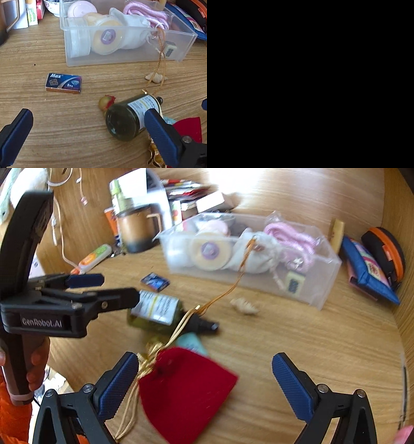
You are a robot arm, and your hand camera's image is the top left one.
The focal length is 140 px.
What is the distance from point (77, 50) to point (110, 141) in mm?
130

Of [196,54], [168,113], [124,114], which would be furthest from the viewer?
[196,54]

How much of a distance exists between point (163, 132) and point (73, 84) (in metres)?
0.135

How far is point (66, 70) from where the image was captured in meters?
0.209

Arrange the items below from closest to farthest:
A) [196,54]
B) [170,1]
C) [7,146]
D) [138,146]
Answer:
[7,146] → [138,146] → [196,54] → [170,1]

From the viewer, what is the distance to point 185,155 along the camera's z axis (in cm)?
5.9

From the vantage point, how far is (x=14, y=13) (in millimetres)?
216

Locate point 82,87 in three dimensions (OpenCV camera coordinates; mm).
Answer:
(-30, 6, 195)

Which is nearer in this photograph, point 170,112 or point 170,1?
point 170,112

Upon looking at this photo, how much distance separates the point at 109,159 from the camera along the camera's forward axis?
0.140 m

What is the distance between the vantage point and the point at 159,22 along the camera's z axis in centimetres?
27.8

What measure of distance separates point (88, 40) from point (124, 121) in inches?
4.54

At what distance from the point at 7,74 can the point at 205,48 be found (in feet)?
1.785

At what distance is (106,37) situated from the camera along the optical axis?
184 millimetres

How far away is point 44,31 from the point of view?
0.267 meters

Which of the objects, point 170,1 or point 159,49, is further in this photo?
point 170,1

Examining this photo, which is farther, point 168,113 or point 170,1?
point 170,1

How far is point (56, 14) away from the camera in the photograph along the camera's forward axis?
29.9cm

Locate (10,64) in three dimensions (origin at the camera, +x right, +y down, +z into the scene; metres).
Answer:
(-0.154, -0.030, 0.194)

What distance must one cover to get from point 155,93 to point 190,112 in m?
0.074

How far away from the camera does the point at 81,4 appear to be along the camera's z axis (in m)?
0.245

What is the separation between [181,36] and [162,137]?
20.7cm

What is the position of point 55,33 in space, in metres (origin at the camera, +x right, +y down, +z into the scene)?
(-0.100, -0.105, 0.266)
